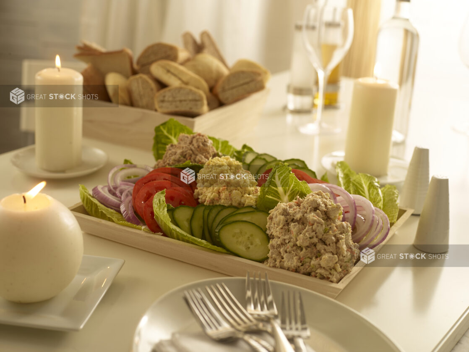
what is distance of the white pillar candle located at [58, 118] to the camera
108.7 centimeters
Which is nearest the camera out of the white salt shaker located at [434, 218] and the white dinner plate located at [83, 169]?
the white salt shaker
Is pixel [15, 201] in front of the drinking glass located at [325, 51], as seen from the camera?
yep
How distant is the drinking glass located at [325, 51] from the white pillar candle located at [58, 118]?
48.9 centimeters
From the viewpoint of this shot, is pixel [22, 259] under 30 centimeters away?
nope
